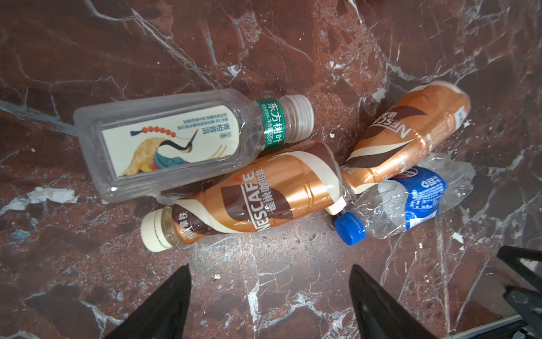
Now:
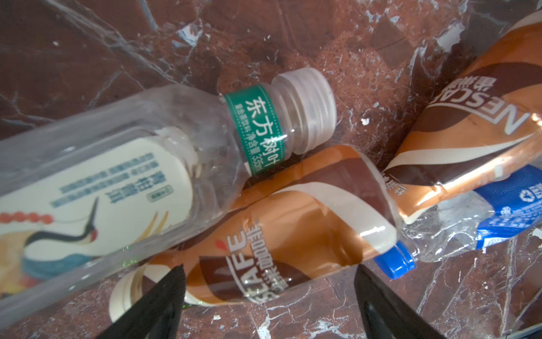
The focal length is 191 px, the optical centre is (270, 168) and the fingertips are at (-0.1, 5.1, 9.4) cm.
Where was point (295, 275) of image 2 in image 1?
[281, 199]
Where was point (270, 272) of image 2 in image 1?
[267, 194]
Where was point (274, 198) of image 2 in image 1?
[275, 158]
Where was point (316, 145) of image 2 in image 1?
[301, 138]
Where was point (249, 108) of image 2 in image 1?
[269, 106]
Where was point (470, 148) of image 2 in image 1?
[386, 146]
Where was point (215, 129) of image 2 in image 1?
[253, 112]
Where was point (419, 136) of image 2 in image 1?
[362, 141]
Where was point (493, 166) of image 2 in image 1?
[399, 158]
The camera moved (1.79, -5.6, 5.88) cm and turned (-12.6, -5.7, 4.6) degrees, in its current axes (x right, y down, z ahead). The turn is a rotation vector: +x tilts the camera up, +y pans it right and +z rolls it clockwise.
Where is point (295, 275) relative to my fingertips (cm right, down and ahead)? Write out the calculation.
Match in image 1: (281, 199)
Lens distortion: small
With the camera's turn undone = (281, 199) rotated by (12.6, 5.7, -4.6) degrees = (301, 155)
Disparity in y = 155 - 275 = -120 px
Pixels from centre = 155 - 168 = -13 px
Depth = (focal length × move down - pixels from centre × move ahead) / disparity = (191 × (-5.6) - (-13) × 5.88) / (-120) = (-1069.6 - (-76.44)) / (-120) = -993.16 / (-120) = 8.3 cm
Right of the camera ≈ 1.1 cm
Down from the camera ≈ 4.3 cm
Offset = (right, down, depth) - fingertips = (1.1, 4.3, 8.3) - (-0.1, 5.1, 9.4) = (1.2, -0.8, -1.1) cm
Is that point where the fingertips would close? maybe
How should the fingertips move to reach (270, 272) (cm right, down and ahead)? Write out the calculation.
Match in image 1: (267, 194)
Lens distortion: small
With the camera's turn undone = (267, 194) rotated by (12.6, 5.7, -4.6) degrees = (286, 151)
Disparity in y = 151 - 272 = -121 px
Pixels from centre = 151 - 168 = -17 px
Depth = (focal length × move down - pixels from centre × move ahead) / disparity = (191 × (-5.6) - (-17) × 5.88) / (-121) = (-1069.6 - (-99.96)) / (-121) = -969.64 / (-121) = 8.0 cm
Right of the camera ≈ 0.0 cm
Down from the camera ≈ 4.1 cm
Offset = (right, down, depth) - fingertips = (0.0, 4.1, 8.0) - (-0.1, 5.1, 9.4) = (0.1, -1.0, -1.4) cm
Is that point where the fingertips would close? maybe
